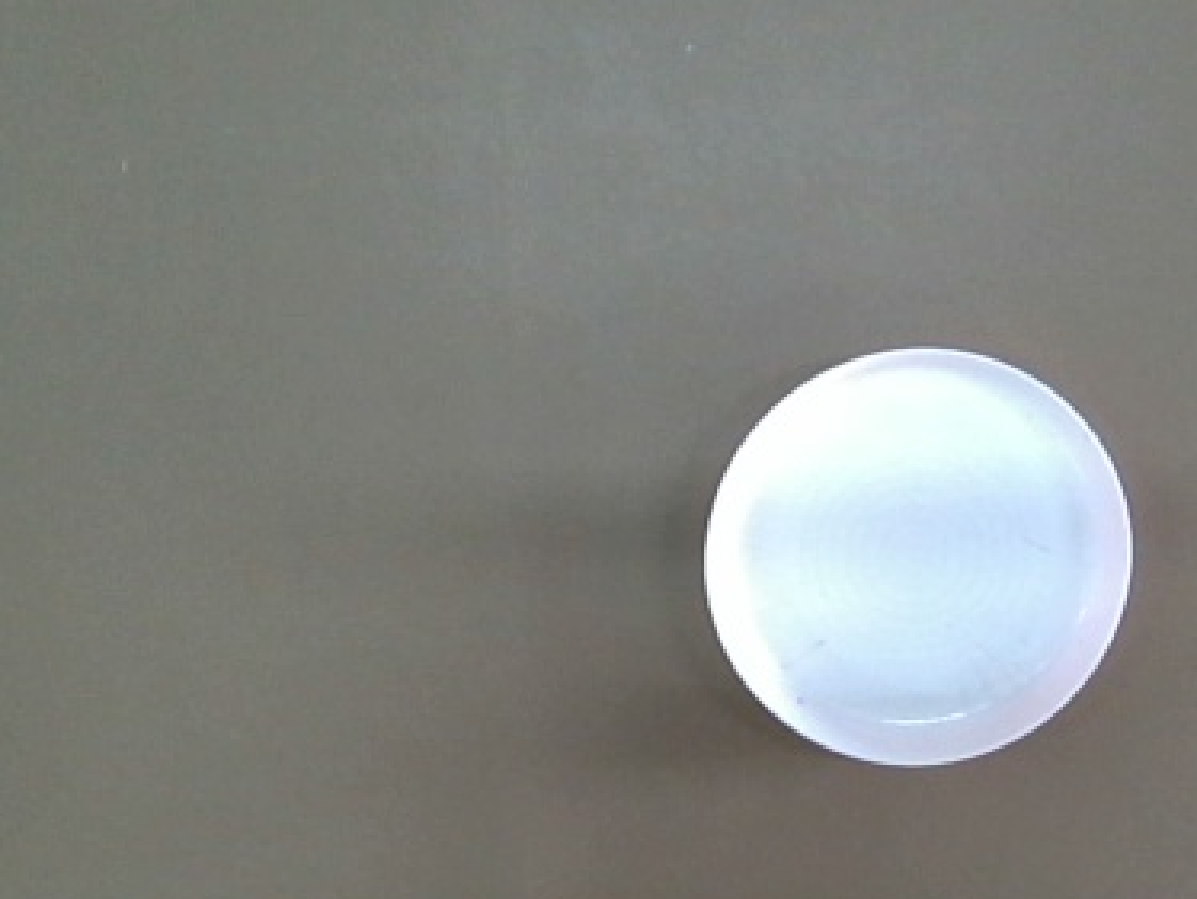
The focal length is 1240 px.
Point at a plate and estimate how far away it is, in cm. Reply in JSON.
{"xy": [920, 519], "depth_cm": 54.9}
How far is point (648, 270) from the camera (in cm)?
52.8
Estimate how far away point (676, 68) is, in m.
0.511
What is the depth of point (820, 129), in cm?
51.6
